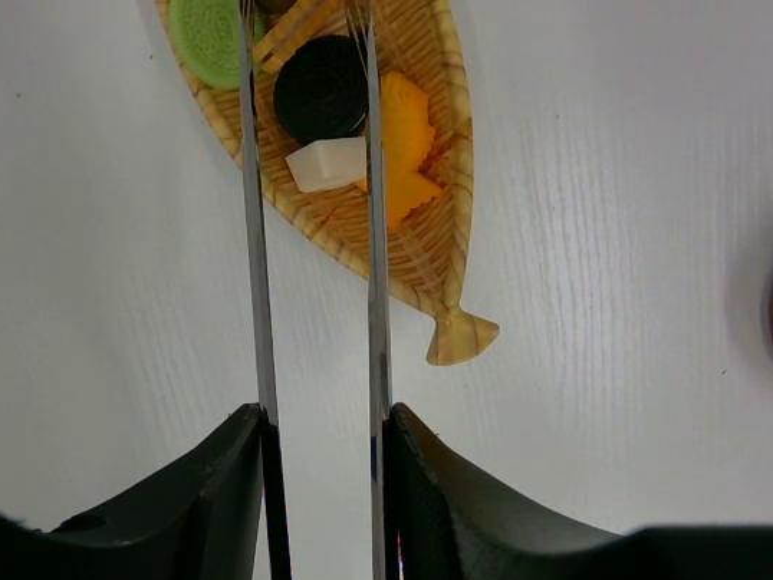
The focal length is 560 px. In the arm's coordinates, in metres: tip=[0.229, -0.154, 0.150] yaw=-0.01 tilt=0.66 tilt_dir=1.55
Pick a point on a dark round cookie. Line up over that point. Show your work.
Dark round cookie: at (321, 85)
Going straight down, the gripper lands at: (326, 326)
Offset right in the picture ≈ -0.001 m
Offset up in the picture ≈ 0.106 m
Picture right, in the arm's axes = (cos(yaw), sin(yaw)) = (cos(-0.01), sin(-0.01)) = (1.000, -0.010)
Picture up, in the arm's axes = (-sin(yaw), cos(yaw)) = (0.010, 1.000)
Move = offset right × picture right + offset up × picture up = -0.001 × (1.000, -0.010) + 0.106 × (0.010, 1.000) = (0.000, 0.106) m
Target = tip + move = (0.229, -0.154) + (0.000, 0.106) = (0.229, -0.048) m
Length of the move = √(0.000² + 0.106²) = 0.106 m
Lined up already (within 0.02 m)? 0.106 ≥ 0.02, so no
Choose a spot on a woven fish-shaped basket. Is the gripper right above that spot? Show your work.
Woven fish-shaped basket: at (417, 29)
Going straight down, the gripper lands at: (326, 326)
Offset right in the picture ≈ 0.039 m
Offset up in the picture ≈ 0.128 m
Picture right, in the arm's axes = (cos(yaw), sin(yaw)) = (cos(-0.01), sin(-0.01)) = (1.000, -0.010)
Picture up, in the arm's axes = (-sin(yaw), cos(yaw)) = (0.010, 1.000)
Move = offset right × picture right + offset up × picture up = 0.039 × (1.000, -0.010) + 0.128 × (0.010, 1.000) = (0.040, 0.128) m
Target = tip + move = (0.229, -0.154) + (0.040, 0.128) = (0.269, -0.026) m
Length of the move = √(0.040² + 0.128²) = 0.134 m
Lined up (within 0.02 m)? 0.134 ≥ 0.02, so no
